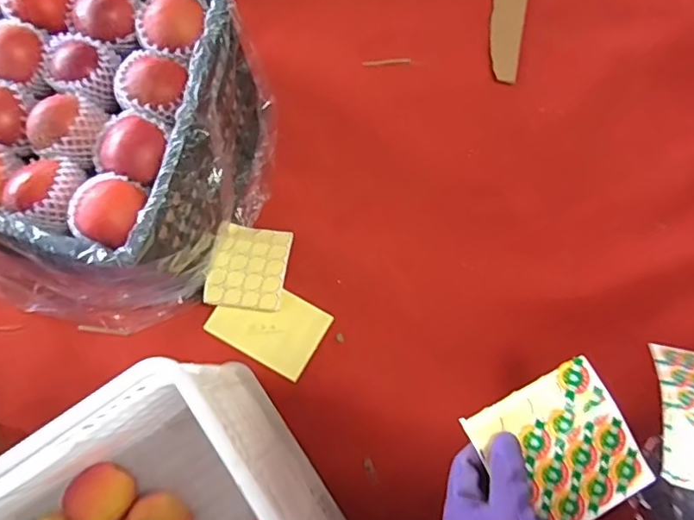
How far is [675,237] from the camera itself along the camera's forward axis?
0.873m

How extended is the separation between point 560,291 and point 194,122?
2.019ft

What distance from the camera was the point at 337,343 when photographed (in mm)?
839

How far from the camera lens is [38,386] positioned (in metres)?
0.851

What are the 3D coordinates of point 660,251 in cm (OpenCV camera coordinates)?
(53.9, -1.5, 86.9)

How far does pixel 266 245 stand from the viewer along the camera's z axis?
0.849 metres

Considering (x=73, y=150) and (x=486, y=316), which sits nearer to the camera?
(x=73, y=150)

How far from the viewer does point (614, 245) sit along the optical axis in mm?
873

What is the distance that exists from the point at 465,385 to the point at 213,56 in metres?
0.596

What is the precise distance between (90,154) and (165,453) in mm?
451

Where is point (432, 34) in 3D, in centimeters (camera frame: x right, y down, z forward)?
(16.5, -42.8, 98.5)

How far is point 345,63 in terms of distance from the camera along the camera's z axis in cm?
98.6

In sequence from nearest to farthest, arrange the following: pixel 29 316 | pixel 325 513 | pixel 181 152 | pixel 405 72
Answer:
pixel 181 152, pixel 325 513, pixel 29 316, pixel 405 72

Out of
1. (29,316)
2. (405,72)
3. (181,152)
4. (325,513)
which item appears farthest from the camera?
(405,72)

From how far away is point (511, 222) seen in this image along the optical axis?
0.875 meters

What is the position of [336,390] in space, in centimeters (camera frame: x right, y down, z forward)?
(-1.3, 20.2, 82.3)

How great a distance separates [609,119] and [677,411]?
52.4cm

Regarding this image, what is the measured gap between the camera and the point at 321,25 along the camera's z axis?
3.322 ft

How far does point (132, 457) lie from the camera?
813 millimetres

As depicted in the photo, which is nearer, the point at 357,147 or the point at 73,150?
the point at 73,150

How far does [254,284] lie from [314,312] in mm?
105

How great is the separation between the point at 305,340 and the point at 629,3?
2.648 ft

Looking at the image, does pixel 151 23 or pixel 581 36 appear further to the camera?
pixel 581 36
